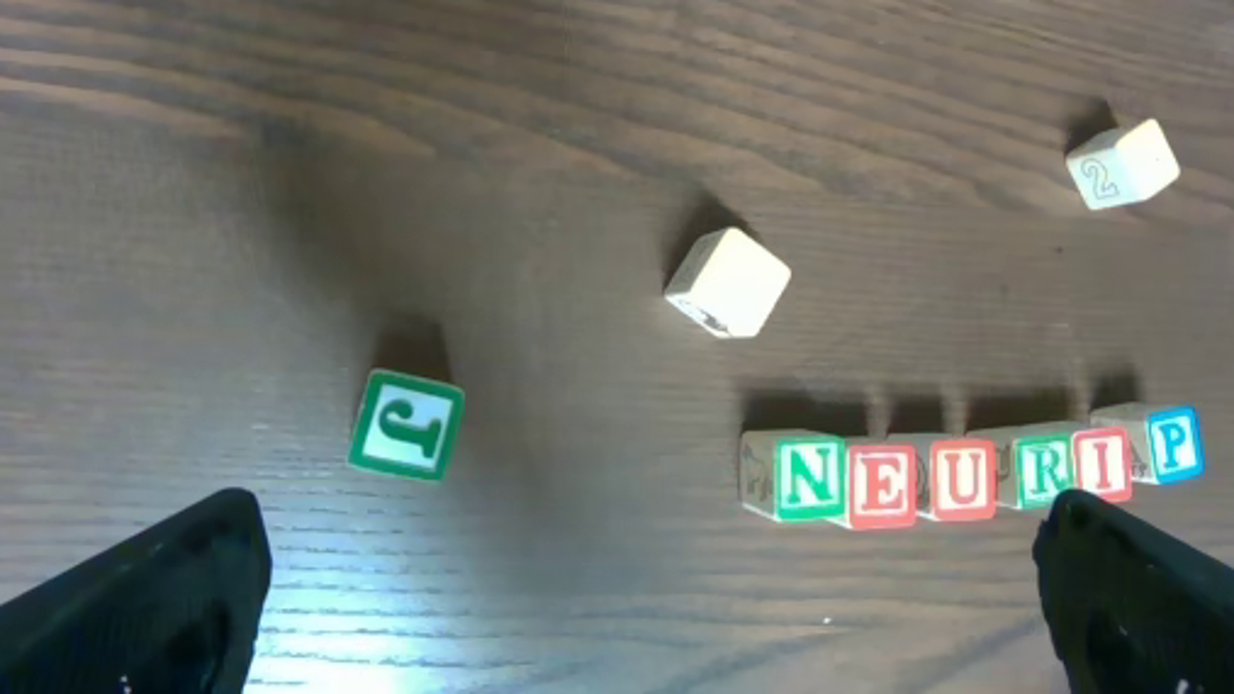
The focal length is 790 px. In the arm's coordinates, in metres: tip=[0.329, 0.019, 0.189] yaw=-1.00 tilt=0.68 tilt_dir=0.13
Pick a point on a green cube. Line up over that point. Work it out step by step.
Green cube: at (410, 412)
Where the gripper would land: (460, 427)
Error right in the picture ≈ -0.020 m
Error up in the picture ≈ 0.007 m
Picture right, in the arm's axes = (cos(yaw), sin(yaw)) = (cos(-1.00), sin(-1.00)) = (0.540, -0.841)
Picture up, in the arm's axes = (-sin(yaw), cos(yaw)) = (0.841, 0.540)
Move = error right * picture right + error up * picture up = -0.020 * (0.540, -0.841) + 0.007 * (0.841, 0.540) = (-0.005, 0.021) m
Target = tip + move = (0.329, 0.019) + (-0.005, 0.021) = (0.324, 0.040) m
Distance to move = sqrt((-0.005)^2 + 0.021^2) = 0.022 m
Lined up before moving (within 0.02 m)? 0.022 >= 0.02, so no
